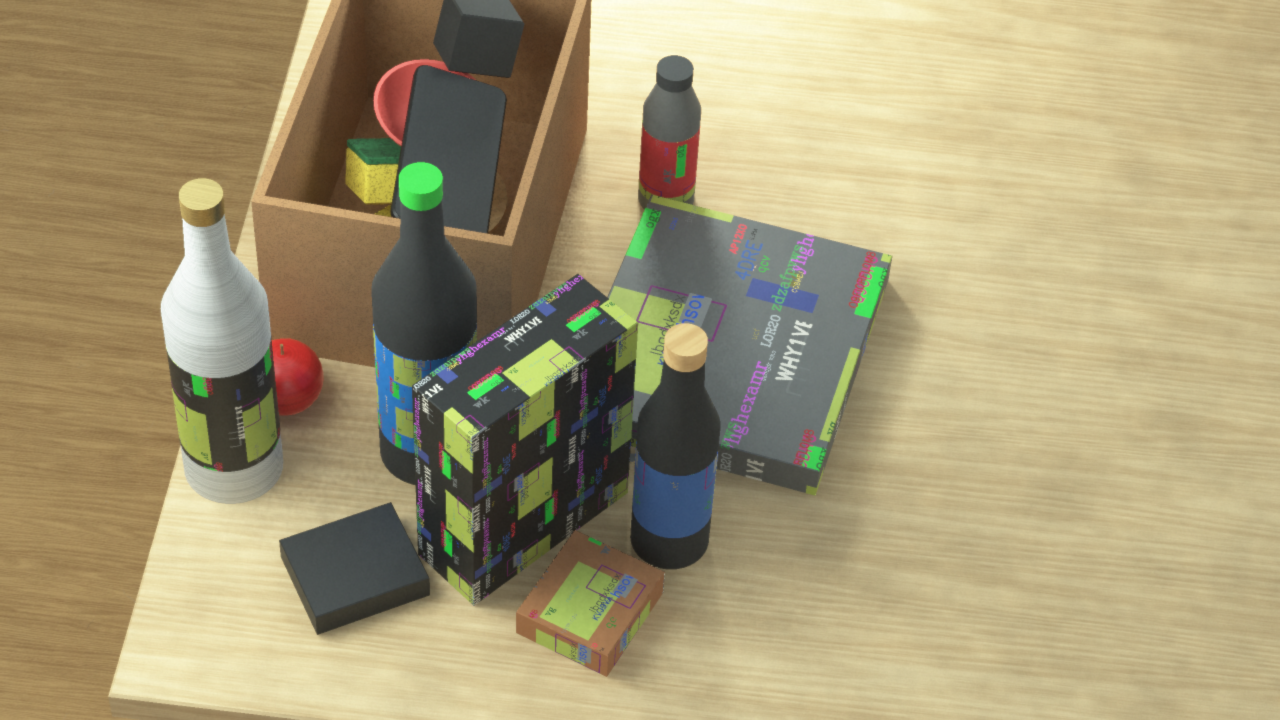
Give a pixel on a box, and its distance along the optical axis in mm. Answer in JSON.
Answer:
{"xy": [757, 327], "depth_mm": 2134}

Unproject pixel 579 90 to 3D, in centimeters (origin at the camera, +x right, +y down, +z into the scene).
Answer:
(-5.0, -22.3, 222.0)

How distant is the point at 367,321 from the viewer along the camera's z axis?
2.09 metres

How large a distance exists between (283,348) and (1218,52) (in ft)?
2.98

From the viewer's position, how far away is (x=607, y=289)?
7.203ft

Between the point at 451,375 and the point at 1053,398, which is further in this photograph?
the point at 1053,398

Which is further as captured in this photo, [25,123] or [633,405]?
[25,123]

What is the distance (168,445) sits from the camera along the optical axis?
2951mm

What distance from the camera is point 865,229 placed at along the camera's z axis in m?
2.25

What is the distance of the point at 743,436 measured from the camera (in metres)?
2.06

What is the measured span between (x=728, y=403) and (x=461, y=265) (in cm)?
27.3

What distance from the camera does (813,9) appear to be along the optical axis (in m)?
2.42

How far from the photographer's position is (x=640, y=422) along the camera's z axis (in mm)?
1924

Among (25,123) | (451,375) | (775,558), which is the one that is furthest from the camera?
(25,123)

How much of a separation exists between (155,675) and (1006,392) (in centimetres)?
70.4

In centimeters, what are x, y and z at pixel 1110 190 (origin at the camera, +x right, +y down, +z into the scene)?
(40.2, -14.5, 229.2)

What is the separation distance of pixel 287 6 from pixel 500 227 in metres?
1.27

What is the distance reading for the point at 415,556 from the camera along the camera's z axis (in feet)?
6.51
